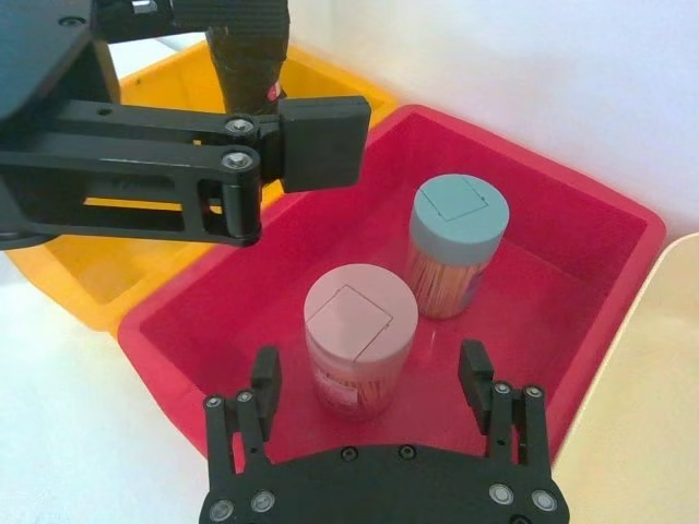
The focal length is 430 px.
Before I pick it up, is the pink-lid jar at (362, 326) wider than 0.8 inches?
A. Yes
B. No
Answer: A. Yes
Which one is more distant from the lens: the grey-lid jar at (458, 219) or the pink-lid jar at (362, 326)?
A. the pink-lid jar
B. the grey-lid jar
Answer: B. the grey-lid jar
